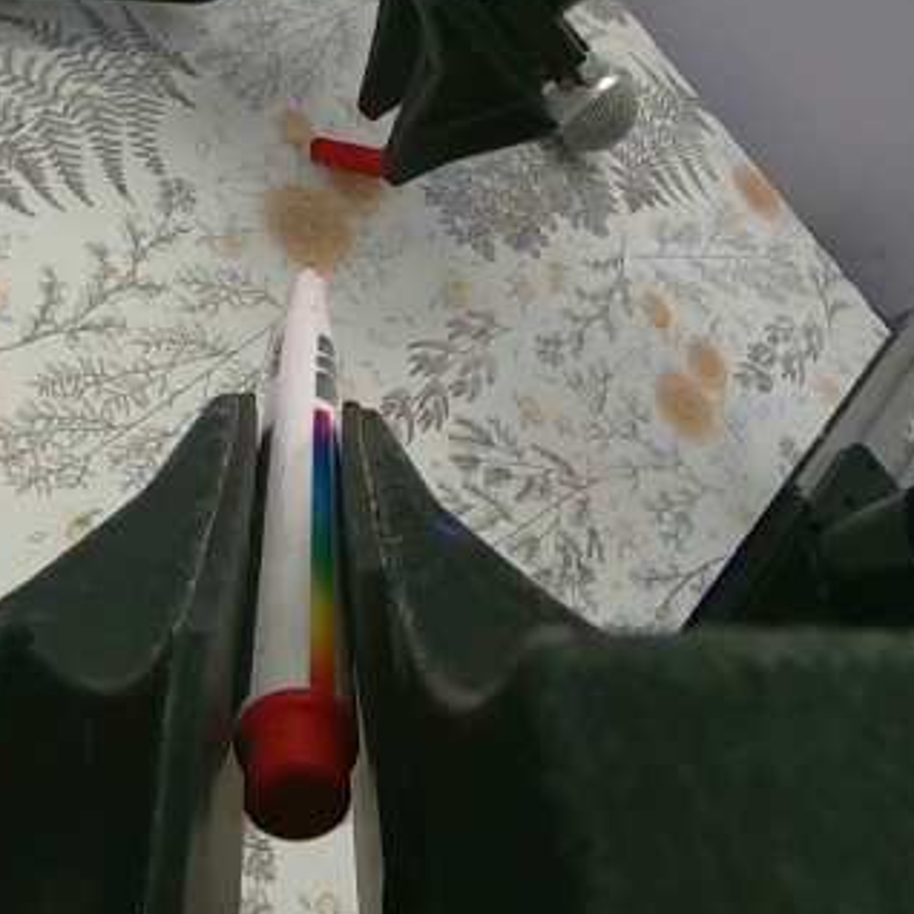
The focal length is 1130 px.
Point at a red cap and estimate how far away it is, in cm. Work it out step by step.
Location: (297, 740)
Endpoints: (296, 691), (296, 837)
Span in the image = 837 − 691 = 146 px
Real span ≈ 1.1 cm
Distance from the camera = focal length × real span ÷ span in the image = 1130 × 1.1 ÷ 146 = 8.5 cm
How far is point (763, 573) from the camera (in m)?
0.53
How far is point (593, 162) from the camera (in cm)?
63.8
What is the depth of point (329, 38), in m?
0.57
